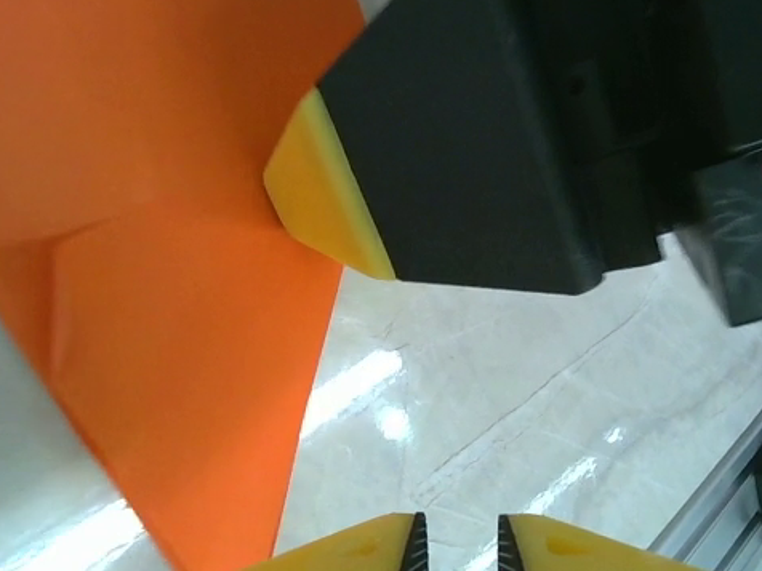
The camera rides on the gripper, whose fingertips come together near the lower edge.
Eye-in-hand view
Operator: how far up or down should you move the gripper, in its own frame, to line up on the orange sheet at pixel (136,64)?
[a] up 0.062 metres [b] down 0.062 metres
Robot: a
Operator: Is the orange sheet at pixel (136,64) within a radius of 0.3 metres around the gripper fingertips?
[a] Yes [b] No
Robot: a
